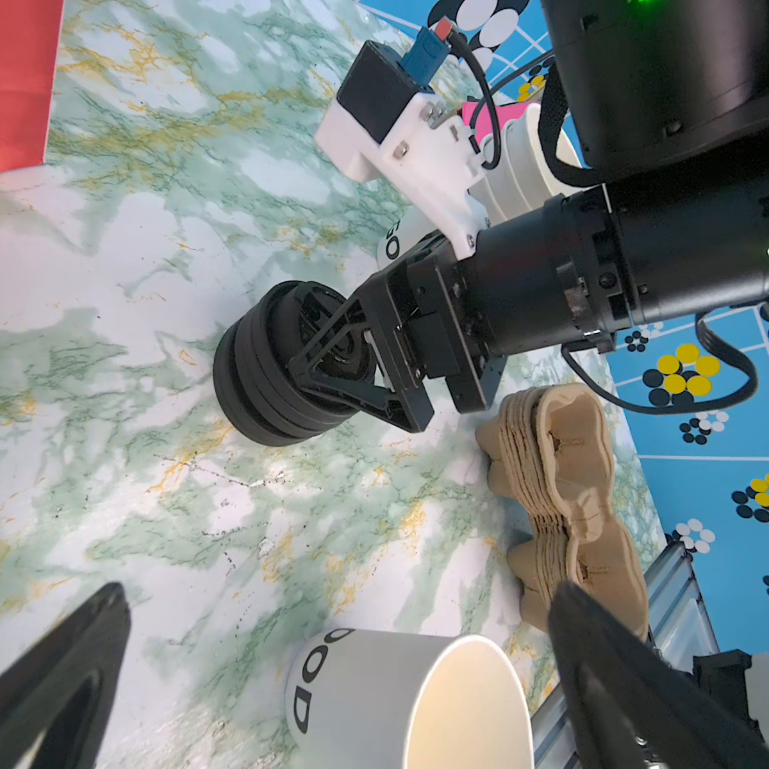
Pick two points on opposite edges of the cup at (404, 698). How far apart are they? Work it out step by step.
Real size ≈ 12.7 cm
Edge pixels: (284, 698), (524, 698)
Size in the image = 524 − 284 = 240 px
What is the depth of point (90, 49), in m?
0.28
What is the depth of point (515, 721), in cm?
21.1
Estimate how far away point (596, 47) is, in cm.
13.0
